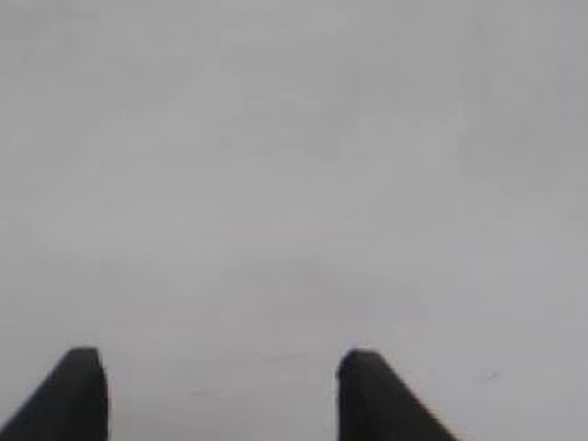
Judging from the image, how far is the point at (438, 181) from the point at (177, 285), in inches? Just the number. 4.7
Estimate the distance that separates the point at (43, 80) and the point at (326, 315). Report lengths in inches. Just the number. 7.0
Work out how far the point at (105, 296) is from the camera's viewpoint. Report lengths in inches. Just the number. 14.5
Along the viewing direction, how far away is the point at (43, 80), in inches? Just the number. 17.2
i need the depth for the point at (177, 285)
Report lengths in inches. Just the number. 14.7
Can you tell if the point at (438, 181) is more than 40 inches away from the camera? No.
